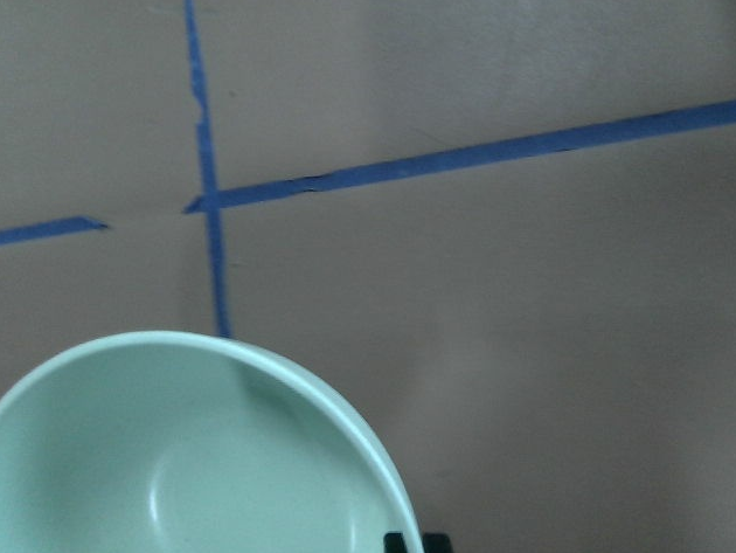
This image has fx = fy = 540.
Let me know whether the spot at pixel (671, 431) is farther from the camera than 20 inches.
no
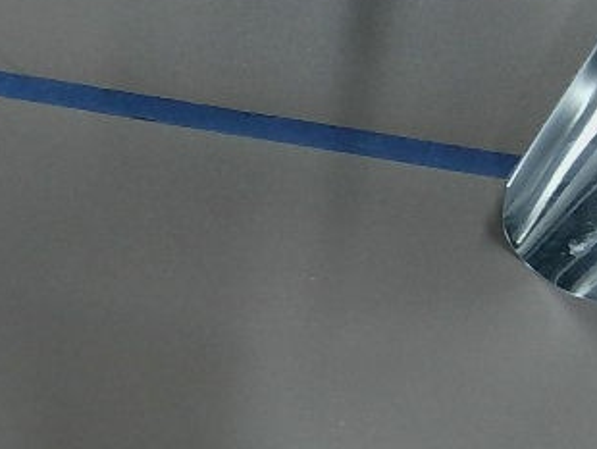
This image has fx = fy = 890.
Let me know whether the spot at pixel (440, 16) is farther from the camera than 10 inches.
yes
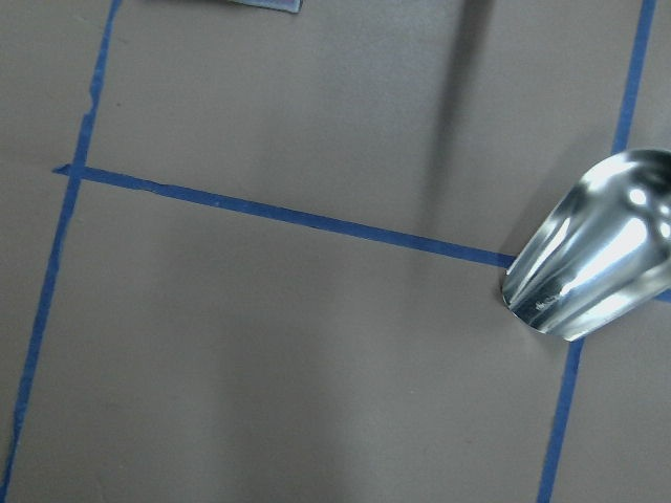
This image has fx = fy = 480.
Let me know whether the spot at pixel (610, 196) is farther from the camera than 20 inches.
no
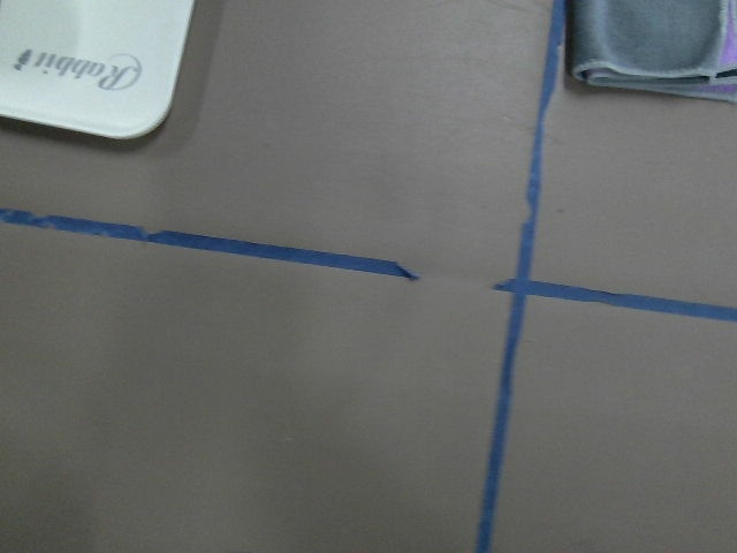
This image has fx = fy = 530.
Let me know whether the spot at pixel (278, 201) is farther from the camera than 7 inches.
yes
